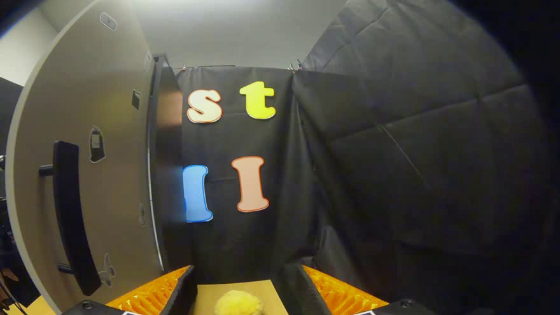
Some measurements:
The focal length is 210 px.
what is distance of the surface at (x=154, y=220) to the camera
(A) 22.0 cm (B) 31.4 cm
B
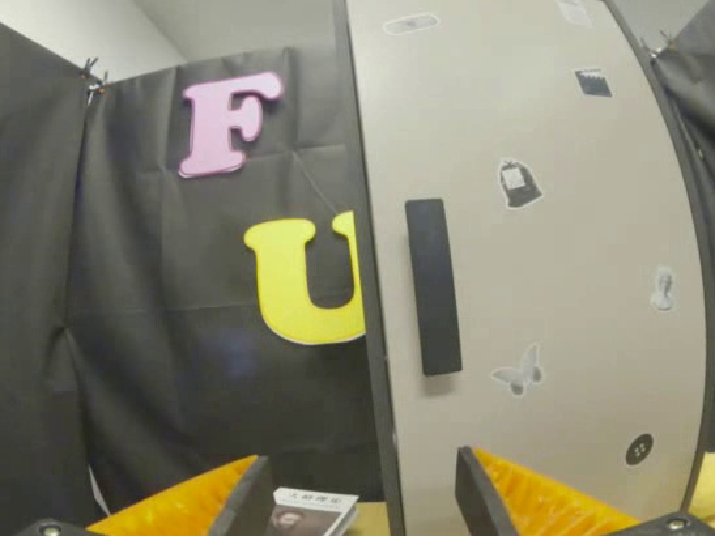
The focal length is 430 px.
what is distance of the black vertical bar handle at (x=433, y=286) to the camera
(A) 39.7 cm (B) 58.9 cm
A
